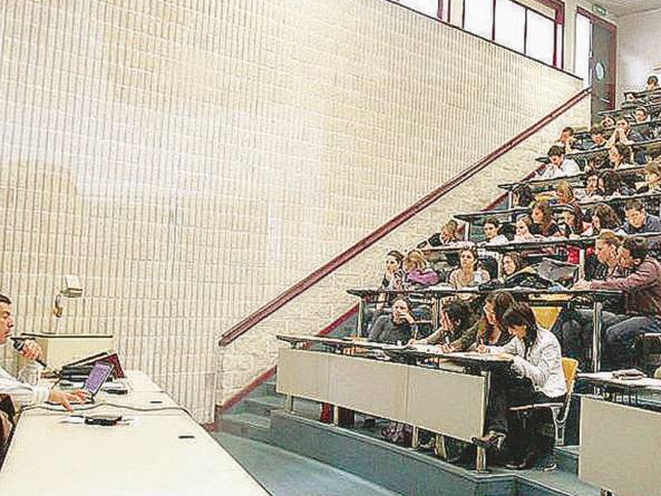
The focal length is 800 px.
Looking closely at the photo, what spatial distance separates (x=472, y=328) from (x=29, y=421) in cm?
266

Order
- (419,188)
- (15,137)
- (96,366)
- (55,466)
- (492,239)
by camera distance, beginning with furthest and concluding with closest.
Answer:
(419,188)
(492,239)
(15,137)
(96,366)
(55,466)

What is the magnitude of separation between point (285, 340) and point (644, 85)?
7.30m

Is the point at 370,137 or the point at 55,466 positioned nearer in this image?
the point at 55,466

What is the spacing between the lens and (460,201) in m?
8.49

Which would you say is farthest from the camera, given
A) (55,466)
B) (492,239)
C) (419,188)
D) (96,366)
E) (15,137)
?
(419,188)

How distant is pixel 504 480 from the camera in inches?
151

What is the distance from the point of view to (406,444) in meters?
4.65

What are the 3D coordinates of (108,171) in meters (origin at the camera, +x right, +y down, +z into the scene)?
(-1.60, -0.56, 5.97)

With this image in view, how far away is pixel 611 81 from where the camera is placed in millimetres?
11006

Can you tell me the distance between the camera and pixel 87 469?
2.10 m

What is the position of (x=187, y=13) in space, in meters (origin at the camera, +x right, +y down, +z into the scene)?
(-1.11, -1.84, 6.39)

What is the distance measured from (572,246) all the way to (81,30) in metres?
3.88

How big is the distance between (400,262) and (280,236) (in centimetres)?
105

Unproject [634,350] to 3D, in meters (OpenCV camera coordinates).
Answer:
(1.81, 0.61, 4.62)

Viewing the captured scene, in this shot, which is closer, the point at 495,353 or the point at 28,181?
the point at 495,353

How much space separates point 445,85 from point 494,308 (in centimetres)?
446

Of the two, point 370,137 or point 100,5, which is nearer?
point 100,5

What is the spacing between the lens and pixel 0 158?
5.50m

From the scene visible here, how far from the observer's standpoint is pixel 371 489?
4439mm

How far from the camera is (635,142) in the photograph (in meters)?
8.14

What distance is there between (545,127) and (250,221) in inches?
178

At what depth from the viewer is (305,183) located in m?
7.08
